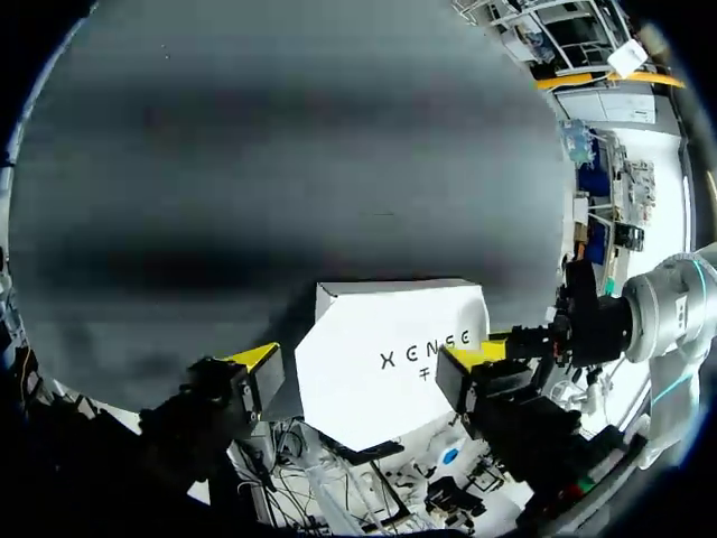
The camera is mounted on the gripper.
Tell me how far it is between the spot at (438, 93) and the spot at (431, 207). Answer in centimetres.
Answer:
16.0 cm
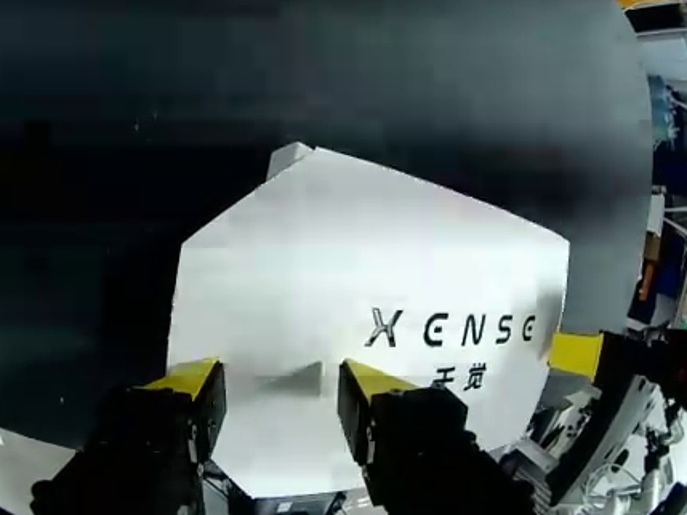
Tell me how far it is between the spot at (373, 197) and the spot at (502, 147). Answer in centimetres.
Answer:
13.6 cm
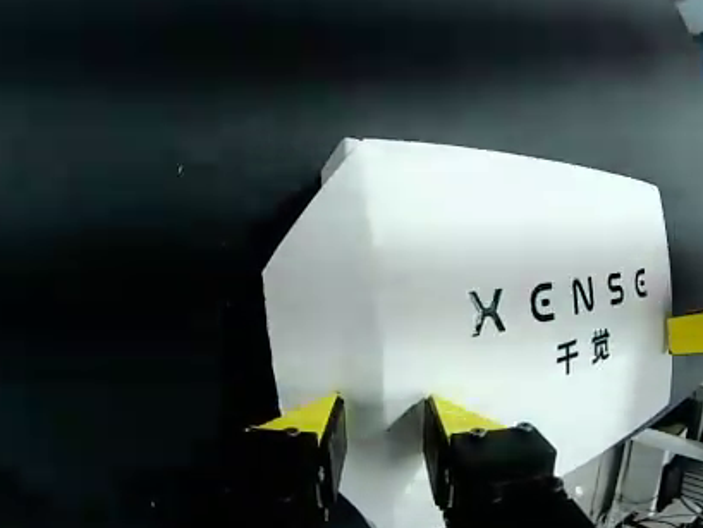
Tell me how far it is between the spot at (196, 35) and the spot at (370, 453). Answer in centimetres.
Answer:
18.6 cm
